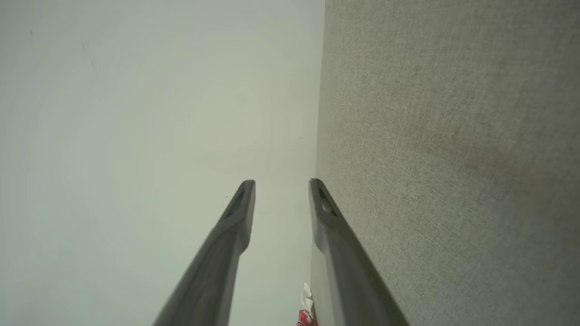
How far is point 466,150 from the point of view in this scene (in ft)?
0.405

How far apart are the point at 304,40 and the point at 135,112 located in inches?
17.73

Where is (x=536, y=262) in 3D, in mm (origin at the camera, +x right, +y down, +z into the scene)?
(112, 37, 94)

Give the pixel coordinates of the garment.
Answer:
(306,313)

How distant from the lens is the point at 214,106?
1.827 feet

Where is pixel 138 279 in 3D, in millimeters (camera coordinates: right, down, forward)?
(-493, 320, 694)

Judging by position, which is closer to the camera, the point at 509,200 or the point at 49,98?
the point at 509,200

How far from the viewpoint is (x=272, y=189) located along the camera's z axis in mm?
631

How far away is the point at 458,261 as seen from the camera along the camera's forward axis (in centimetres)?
13.5

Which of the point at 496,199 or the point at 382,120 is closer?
the point at 496,199

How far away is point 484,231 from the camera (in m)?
0.118

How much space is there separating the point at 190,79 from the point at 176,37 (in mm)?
94

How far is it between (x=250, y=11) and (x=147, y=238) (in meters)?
0.672

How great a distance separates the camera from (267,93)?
563 millimetres

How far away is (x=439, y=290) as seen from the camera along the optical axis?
0.151 m

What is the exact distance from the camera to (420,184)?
0.159 m

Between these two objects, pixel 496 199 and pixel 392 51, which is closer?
pixel 496 199

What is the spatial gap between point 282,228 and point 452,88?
591 mm
